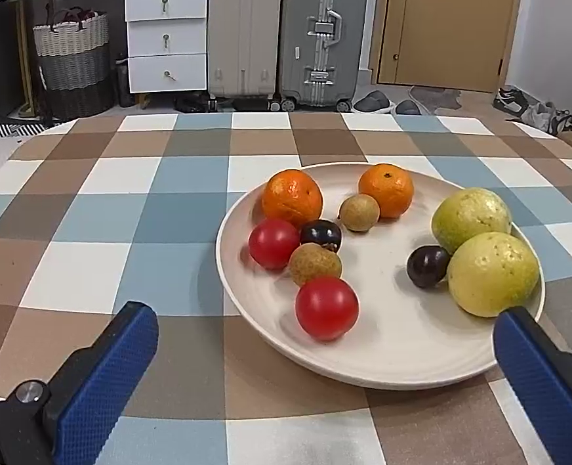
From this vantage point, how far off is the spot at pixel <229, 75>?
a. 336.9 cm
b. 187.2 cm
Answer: b
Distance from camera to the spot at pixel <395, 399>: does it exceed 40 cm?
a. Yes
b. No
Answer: b
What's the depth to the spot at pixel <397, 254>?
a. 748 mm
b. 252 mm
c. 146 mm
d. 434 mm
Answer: b
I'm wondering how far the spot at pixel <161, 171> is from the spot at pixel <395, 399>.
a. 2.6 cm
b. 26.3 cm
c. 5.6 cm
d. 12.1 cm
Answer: b
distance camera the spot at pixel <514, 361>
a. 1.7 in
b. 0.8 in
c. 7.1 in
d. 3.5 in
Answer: d
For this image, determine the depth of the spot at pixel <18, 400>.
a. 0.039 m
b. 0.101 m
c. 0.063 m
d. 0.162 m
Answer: c
